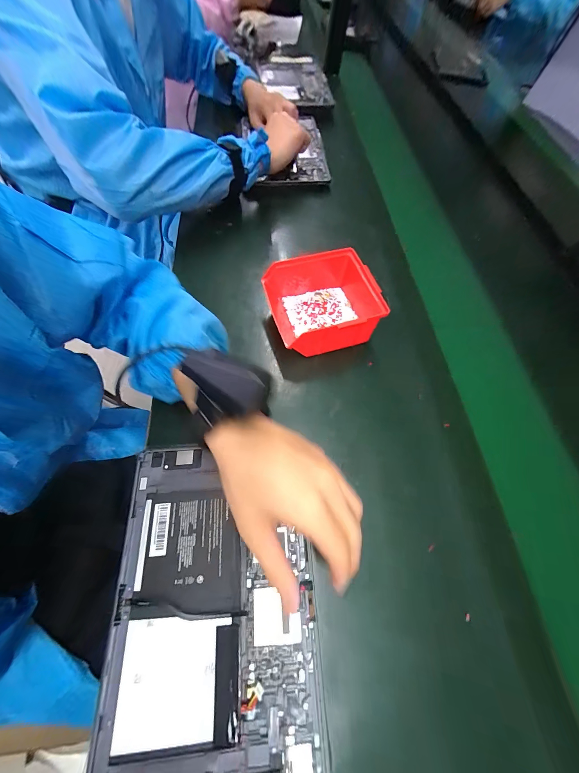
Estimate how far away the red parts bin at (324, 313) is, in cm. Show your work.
Edges: (271, 316), (381, 290)
Real size ≈ 15.3 cm
Size in pixels = √((381 - 271)² + (316 - 290)²) = 113 px
Focal length ≈ 270 px
Depth = focal length · real size / size in pixels = 270 · 15.3 / 113 = 36.6 cm
